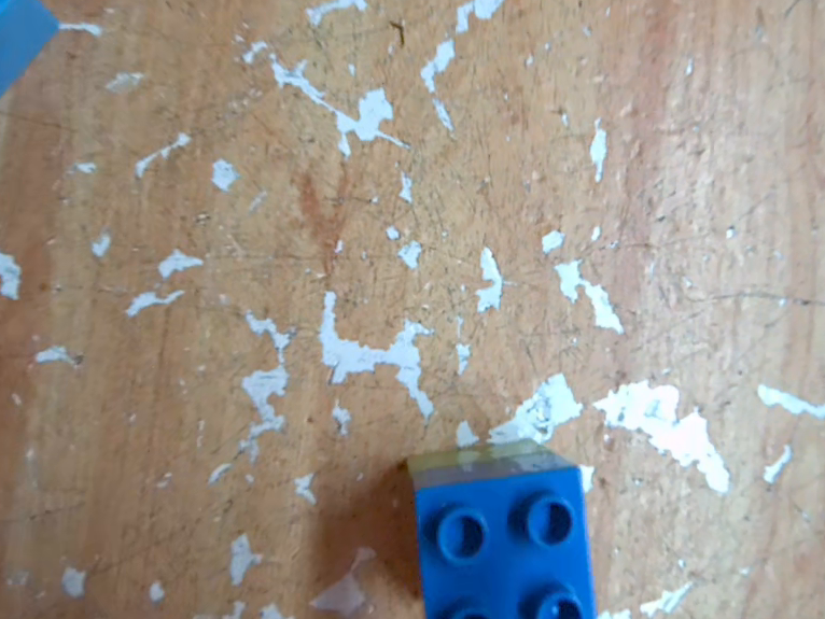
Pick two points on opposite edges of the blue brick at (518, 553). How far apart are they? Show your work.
Actual size ≈ 3.1 cm
Edge pixels: (419, 564), (589, 546)
Apparent size = √((589 − 419)² + (564 − 546)²) = 171 px
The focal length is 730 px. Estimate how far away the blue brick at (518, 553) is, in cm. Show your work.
Distance = focal length × actual size ÷ apparent size = 730 × 3.1 ÷ 171 = 13.2 cm
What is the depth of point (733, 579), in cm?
18.0
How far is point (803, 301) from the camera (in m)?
0.189
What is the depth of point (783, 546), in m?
0.183
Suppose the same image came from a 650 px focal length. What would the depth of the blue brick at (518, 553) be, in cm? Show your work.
Distance = focal length × actual size ÷ apparent size = 650 × 3.1 ÷ 171 = 11.8 cm
